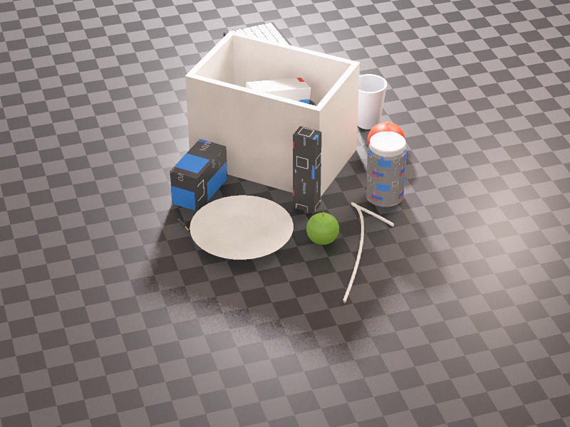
Figure out whether the cup at (370, 100) or the spot at pixel (311, 371) is nearer the camera.
spot at pixel (311, 371)
At what distance from the camera does the box at (306, 169) appear in feet? Roughly is fine. Leave out the unit.
9
What's the straight distance from the box at (306, 169) over to the cup at (370, 100) in feet? Roughly is fine. Leave out the unit.
1
